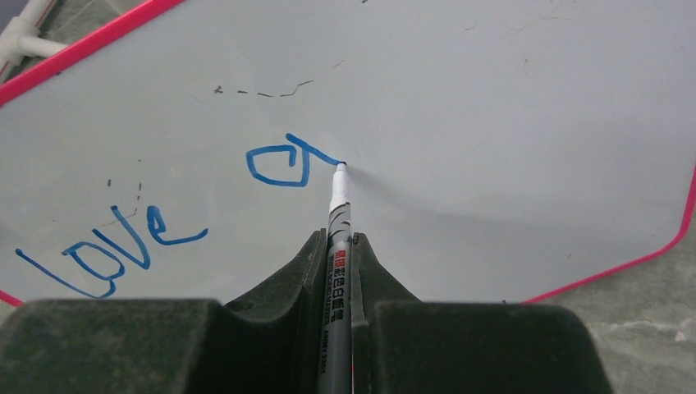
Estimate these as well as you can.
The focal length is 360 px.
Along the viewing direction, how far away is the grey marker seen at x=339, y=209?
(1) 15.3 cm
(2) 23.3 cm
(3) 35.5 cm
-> 1
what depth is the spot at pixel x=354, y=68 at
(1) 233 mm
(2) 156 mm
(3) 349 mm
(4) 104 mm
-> 2
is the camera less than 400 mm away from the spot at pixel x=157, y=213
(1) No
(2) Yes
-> 2
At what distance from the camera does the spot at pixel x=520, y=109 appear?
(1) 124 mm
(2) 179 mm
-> 2
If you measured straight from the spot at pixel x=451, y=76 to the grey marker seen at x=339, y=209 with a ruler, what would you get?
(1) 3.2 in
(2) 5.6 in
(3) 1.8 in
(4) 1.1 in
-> 1
